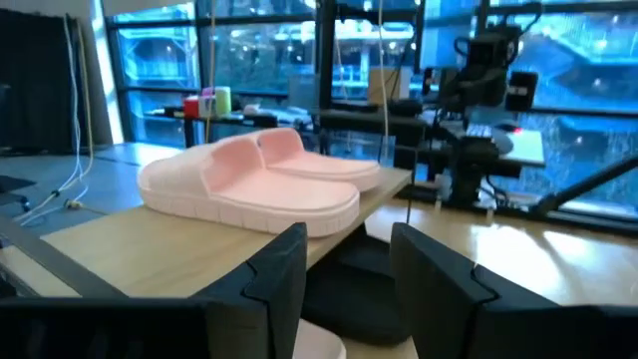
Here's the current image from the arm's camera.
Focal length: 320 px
The camera is separated from point (148, 129) by 3.99 m.
The distance from the camera to point (217, 36) comes out to 3.50 m.
From where the picture was taken, point (124, 28) is about 3.76 m away.
Point (293, 50) lies at roughly 3.30 m from the camera.
Out of point (37, 87) and point (501, 250), closest to the camera is point (501, 250).
The depth of point (156, 19) is 3.61 m.
The vector from point (37, 87) to point (148, 129) has a length of 1.13 m.
